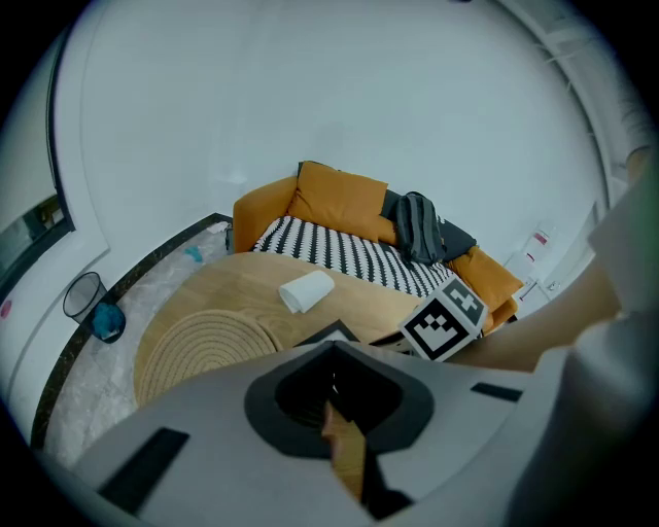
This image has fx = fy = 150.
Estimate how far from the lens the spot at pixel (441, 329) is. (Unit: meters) It's about 0.133 m away.
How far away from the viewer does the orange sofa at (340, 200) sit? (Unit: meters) 0.806 m.
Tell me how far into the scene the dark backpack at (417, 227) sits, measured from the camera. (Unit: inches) I'd estimate 33.7 in.
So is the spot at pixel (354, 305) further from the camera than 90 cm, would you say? no
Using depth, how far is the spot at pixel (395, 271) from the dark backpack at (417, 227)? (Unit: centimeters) My estimate is 35.8 cm.
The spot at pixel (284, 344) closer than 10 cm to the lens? no
